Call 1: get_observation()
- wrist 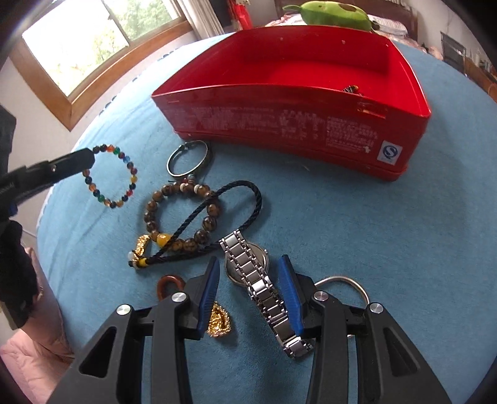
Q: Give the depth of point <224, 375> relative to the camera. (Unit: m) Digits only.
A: 0.099
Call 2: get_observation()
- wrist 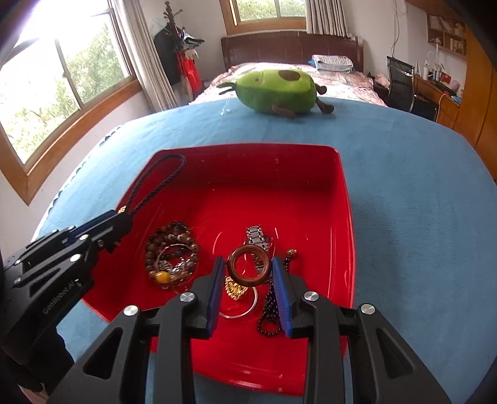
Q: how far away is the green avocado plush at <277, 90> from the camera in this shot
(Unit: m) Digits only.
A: 0.331
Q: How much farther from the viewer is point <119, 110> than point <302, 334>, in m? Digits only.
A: 1.151
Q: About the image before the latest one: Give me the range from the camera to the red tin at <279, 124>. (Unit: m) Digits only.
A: 0.131
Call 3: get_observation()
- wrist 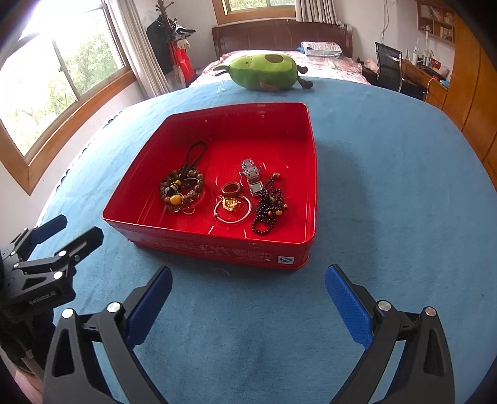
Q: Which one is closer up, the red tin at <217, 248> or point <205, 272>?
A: red tin at <217, 248>
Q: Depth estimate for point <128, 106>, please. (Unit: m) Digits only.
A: 1.355
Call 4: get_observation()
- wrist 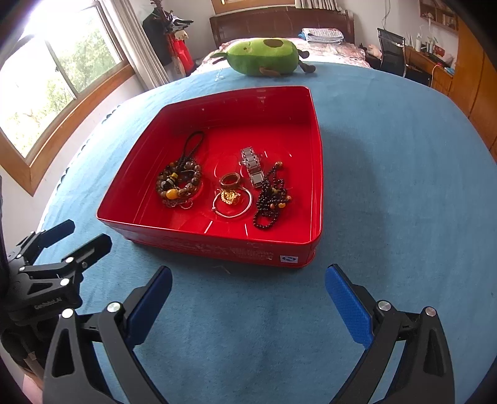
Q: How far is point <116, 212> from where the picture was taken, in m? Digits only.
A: 0.215
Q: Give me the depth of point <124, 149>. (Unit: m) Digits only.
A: 0.369
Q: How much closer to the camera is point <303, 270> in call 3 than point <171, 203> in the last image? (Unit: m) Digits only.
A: 0.049
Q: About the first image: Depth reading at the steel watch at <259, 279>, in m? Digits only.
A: 0.117
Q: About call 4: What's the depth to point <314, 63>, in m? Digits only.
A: 0.413
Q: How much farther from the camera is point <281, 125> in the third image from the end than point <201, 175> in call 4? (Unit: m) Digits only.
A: 0.093
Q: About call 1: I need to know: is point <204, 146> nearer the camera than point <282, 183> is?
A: No
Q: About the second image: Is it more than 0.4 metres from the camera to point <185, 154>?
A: No
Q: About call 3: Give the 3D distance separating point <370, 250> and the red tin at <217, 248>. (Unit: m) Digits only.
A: 0.171
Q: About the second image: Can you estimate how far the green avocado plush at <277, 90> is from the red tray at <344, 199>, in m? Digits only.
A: 0.295
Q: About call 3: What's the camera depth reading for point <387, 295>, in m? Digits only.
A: 0.154
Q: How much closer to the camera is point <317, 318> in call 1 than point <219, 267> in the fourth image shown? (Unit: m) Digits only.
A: 0.125
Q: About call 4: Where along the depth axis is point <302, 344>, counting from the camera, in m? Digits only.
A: 0.140
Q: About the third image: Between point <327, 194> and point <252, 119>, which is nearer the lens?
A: point <327, 194>
